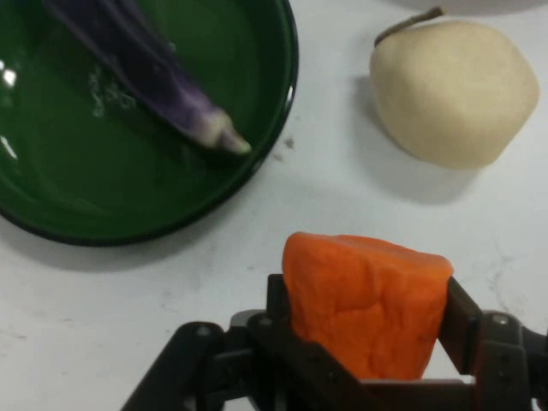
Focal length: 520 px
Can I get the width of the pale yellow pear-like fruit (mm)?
I'd say 94 mm.
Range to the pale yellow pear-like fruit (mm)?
Maybe 261 mm.
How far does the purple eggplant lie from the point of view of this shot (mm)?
It's about 307 mm away.
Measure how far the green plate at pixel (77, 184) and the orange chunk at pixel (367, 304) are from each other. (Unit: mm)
My estimate is 236 mm.
